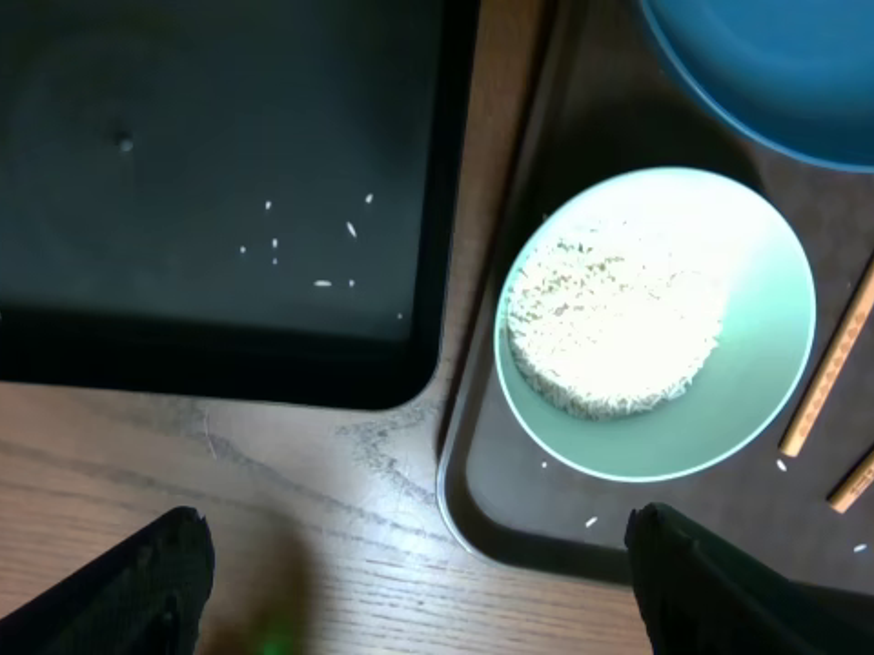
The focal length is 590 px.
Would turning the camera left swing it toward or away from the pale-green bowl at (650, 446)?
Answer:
away from
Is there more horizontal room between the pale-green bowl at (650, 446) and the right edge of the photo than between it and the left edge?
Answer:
no
